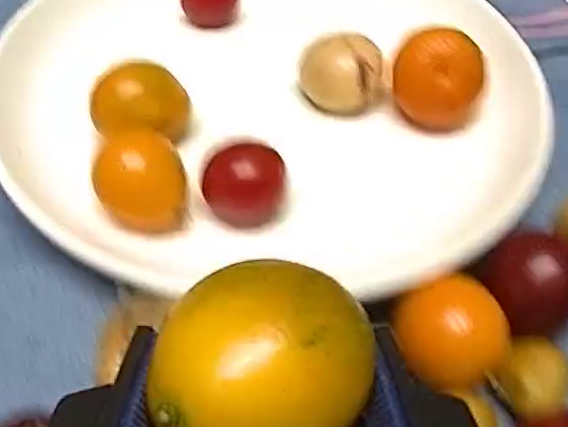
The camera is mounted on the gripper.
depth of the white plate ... 10 inches
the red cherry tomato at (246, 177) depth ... 9 inches
